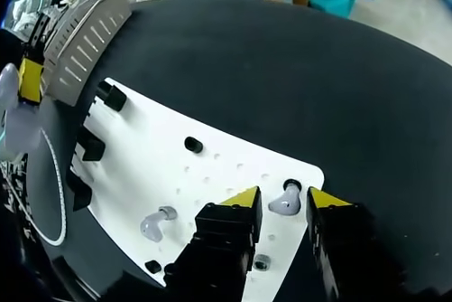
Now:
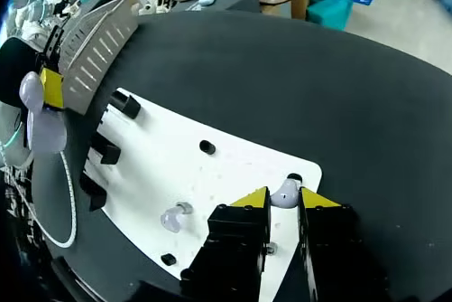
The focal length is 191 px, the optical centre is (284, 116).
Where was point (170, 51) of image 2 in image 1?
[162, 39]
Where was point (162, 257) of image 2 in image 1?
[147, 264]
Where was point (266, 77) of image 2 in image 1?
[263, 66]
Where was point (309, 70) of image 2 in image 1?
[312, 61]
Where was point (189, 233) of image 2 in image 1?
[172, 240]
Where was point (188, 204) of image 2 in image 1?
[171, 209]
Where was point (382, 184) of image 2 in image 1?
[390, 190]
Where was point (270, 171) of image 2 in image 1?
[264, 173]
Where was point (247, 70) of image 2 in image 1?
[242, 59]
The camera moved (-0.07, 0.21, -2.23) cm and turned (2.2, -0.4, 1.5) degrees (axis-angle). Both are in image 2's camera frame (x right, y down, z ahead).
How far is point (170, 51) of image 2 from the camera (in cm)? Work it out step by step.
Same point in image 1: (162, 39)
Lens distortion: too large to triangulate
Estimated depth ≈ 23.0 cm
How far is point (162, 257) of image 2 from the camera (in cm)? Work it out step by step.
Same point in image 1: (147, 264)
Lens distortion: too large to triangulate
Estimated depth ≈ 11.0 cm
